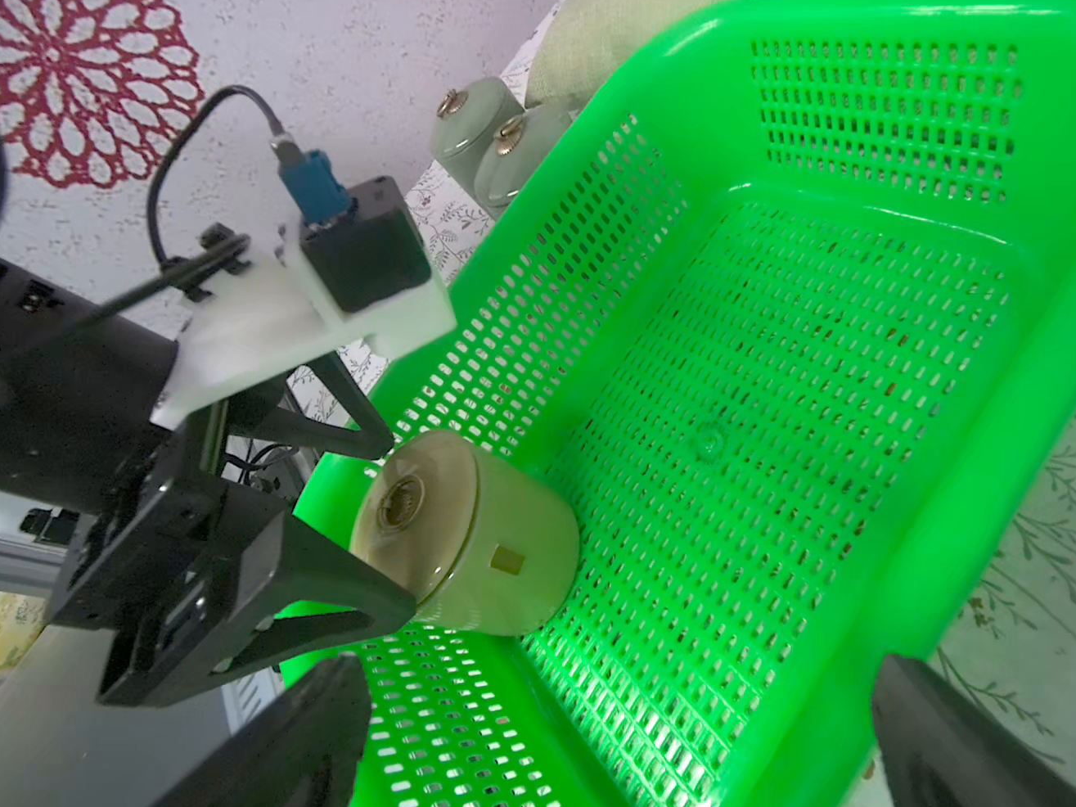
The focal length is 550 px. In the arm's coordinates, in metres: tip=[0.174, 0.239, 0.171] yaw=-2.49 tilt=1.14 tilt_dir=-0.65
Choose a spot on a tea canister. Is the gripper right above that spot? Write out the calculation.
Tea canister: pixel (497, 564)
Going straight down, the gripper lands at: (838, 746)
Offset right in the picture ~ -0.118 m
Offset up in the picture ~ 0.064 m
Picture right, in the arm's axes = (cos(yaw), sin(yaw)) = (cos(-2.49), sin(-2.49)) = (-0.795, -0.606)
Picture up, in the arm's axes = (-sin(yaw), cos(yaw)) = (0.606, -0.795)
Move = offset right * picture right + offset up * picture up = -0.118 * (-0.795, -0.606) + 0.064 * (0.606, -0.795) = (0.133, 0.021) m
New position = tip + move = (0.174, 0.239) + (0.133, 0.021) = (0.307, 0.260) m
Length of the move = sqrt(0.133**2 + 0.021**2) = 0.135 m
Lined up (within 0.02 m)? 0.135 >= 0.02, so no
